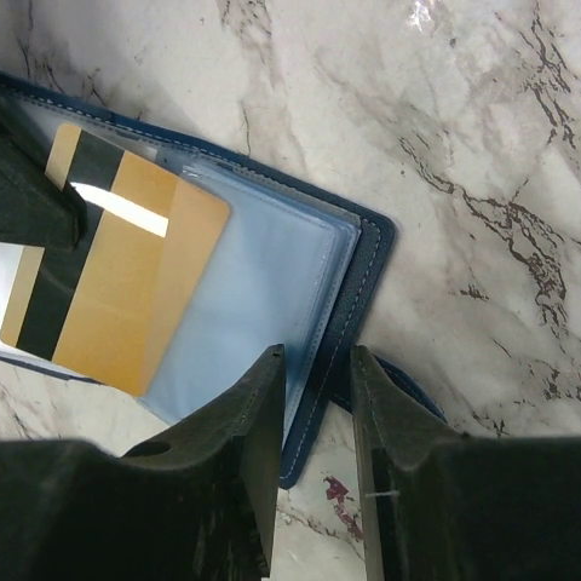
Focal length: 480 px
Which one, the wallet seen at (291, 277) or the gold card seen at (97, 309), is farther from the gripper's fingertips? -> gold card
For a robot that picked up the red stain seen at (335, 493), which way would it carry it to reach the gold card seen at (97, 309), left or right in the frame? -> left
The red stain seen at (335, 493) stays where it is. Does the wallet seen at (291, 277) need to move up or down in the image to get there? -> down
